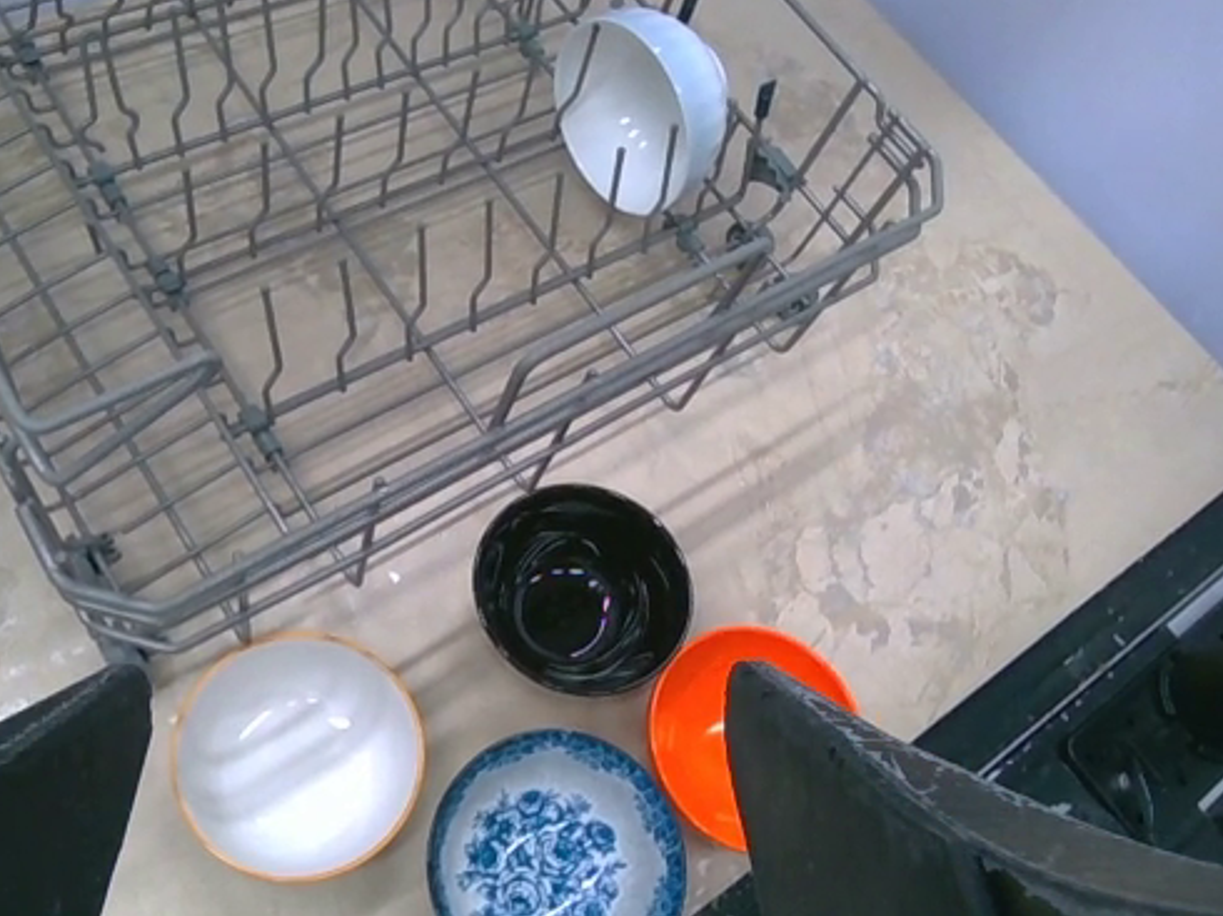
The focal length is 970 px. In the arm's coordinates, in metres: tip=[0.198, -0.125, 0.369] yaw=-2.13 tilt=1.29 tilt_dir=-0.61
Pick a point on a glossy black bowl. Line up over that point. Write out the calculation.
Glossy black bowl: pixel (580, 575)
Where the gripper would land: (338, 895)
Offset right in the picture ≈ 0.120 m
Offset up in the picture ≈ 0.162 m
Picture right, in the arm's axes = (cos(yaw), sin(yaw)) = (cos(-2.13), sin(-2.13)) = (-0.531, -0.848)
Picture up, in the arm's axes = (-sin(yaw), cos(yaw)) = (0.848, -0.531)
Move = offset right * picture right + offset up * picture up = 0.120 * (-0.531, -0.848) + 0.162 * (0.848, -0.531) = (0.074, -0.188) m
Target = tip + move = (0.198, -0.125) + (0.074, -0.188) = (0.272, -0.313) m
Distance to move = sqrt(0.074^2 + (-0.188)^2) = 0.202 m
Lined up already (within 0.02 m)? 0.202 >= 0.02, so no
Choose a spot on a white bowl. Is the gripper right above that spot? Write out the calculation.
White bowl: pixel (295, 747)
Where the gripper would land: (338, 895)
Offset right in the picture ≈ -0.026 m
Offset up in the picture ≈ 0.065 m
Picture right, in the arm's axes = (cos(yaw), sin(yaw)) = (cos(-2.13), sin(-2.13)) = (-0.531, -0.848)
Picture up, in the arm's axes = (-sin(yaw), cos(yaw)) = (0.848, -0.531)
Move = offset right * picture right + offset up * picture up = -0.026 * (-0.531, -0.848) + 0.065 * (0.848, -0.531) = (0.069, -0.012) m
Target = tip + move = (0.198, -0.125) + (0.069, -0.012) = (0.267, -0.137) m
Distance to move = sqrt(0.069^2 + (-0.012)^2) = 0.070 m
Lined up (within 0.02 m)? 0.070 >= 0.02, so no
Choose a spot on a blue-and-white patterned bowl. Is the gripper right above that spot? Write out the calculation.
Blue-and-white patterned bowl: pixel (557, 862)
Where the gripper would land: (338, 895)
Offset right in the picture ≈ 0.105 m
Offset up in the picture ≈ 0.015 m
Picture right, in the arm's axes = (cos(yaw), sin(yaw)) = (cos(-2.13), sin(-2.13)) = (-0.531, -0.848)
Picture up, in the arm's axes = (-sin(yaw), cos(yaw)) = (0.848, -0.531)
Move = offset right * picture right + offset up * picture up = 0.105 * (-0.531, -0.848) + 0.015 * (0.848, -0.531) = (-0.043, -0.097) m
Target = tip + move = (0.198, -0.125) + (-0.043, -0.097) = (0.155, -0.222) m
Distance to move = sqrt((-0.043)^2 + (-0.097)^2) = 0.106 m
Lined up (within 0.02 m)? 0.106 >= 0.02, so no
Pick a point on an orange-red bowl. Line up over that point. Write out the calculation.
Orange-red bowl: pixel (690, 692)
Where the gripper would land: (338, 895)
Offset right in the picture ≈ 0.171 m
Offset up in the picture ≈ 0.095 m
Picture right, in the arm's axes = (cos(yaw), sin(yaw)) = (cos(-2.13), sin(-2.13)) = (-0.531, -0.848)
Picture up, in the arm's axes = (-sin(yaw), cos(yaw)) = (0.848, -0.531)
Move = offset right * picture right + offset up * picture up = 0.171 * (-0.531, -0.848) + 0.095 * (0.848, -0.531) = (-0.010, -0.195) m
Target = tip + move = (0.198, -0.125) + (-0.010, -0.195) = (0.188, -0.320) m
Distance to move = sqrt((-0.010)^2 + (-0.195)^2) = 0.195 m
Lined up already (within 0.02 m)? 0.195 >= 0.02, so no
